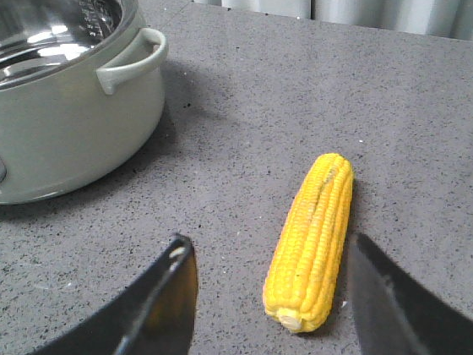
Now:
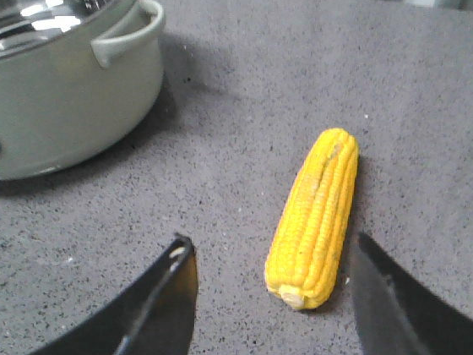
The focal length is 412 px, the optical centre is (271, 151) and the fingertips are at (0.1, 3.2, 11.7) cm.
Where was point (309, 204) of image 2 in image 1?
[306, 227]
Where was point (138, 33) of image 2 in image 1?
[143, 61]
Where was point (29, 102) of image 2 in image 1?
[35, 127]
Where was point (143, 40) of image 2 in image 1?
[146, 68]
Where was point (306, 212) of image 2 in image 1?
[303, 235]
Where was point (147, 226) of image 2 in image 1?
[147, 250]
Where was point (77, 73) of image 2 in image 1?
[82, 99]
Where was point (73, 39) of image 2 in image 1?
[79, 67]
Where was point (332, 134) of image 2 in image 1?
[327, 159]
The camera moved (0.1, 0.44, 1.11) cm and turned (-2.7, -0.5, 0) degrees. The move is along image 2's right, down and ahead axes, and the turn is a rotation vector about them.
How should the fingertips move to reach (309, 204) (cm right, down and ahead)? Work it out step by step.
In image 1: (306, 227)
Lens distortion: small
With the camera's turn undone = (306, 227) rotated by (2.7, 0.5, 0) degrees = (309, 207)
Parallax in y = 207 − 204 = 3 px, too small to triangulate
Estimated depth ≈ 29.6 cm
Right of the camera = (x − centre x) × depth ÷ focal length = (309 − 271) × 29.6 ÷ 412 = 2.7 cm
Down from the camera = (y − centre y) × depth ÷ focal length = (204 − 151) × 29.6 ÷ 412 = 3.8 cm
Offset = (right, down, depth) − fingertips = (2.7, 3.8, 29.6) − (0.1, 3.2, 11.7) = (2.6, 0.6, 17.9) cm
Would the fingertips close on that exact spot? no
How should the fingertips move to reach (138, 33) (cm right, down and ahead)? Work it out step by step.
In image 1: (143, 61)
Lens distortion: small
With the camera's turn undone = (143, 61) rotated by (2.7, 0.5, 0) degrees = (145, 41)
Parallax in y = 41 − 33 = 8 px, too small to triangulate
Estimated depth ≈ 32.2 cm
Right of the camera ≈ -10.2 cm
Down from the camera ≈ -9.1 cm
Offset = (right, down, depth) − fingertips = (-10.2, -9.1, 32.2) − (0.1, 3.2, 11.7) = (-10.3, -12.3, 20.5) cm
Would the fingertips close on that exact spot? no
